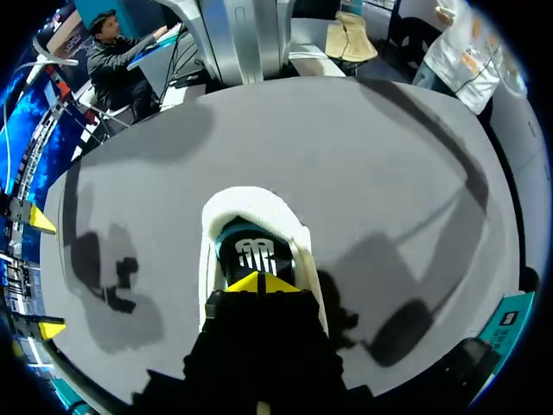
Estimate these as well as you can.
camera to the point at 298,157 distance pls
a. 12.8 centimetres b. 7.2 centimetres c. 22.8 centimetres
c.
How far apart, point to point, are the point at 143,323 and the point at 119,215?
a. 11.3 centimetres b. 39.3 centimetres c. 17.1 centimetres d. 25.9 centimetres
c.
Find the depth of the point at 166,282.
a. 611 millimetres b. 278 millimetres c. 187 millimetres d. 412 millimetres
c.
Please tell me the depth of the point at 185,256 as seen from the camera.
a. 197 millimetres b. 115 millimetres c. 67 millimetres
a.
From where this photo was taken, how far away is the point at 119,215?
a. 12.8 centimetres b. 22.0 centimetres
b.
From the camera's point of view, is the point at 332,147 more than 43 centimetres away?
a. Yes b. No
b.
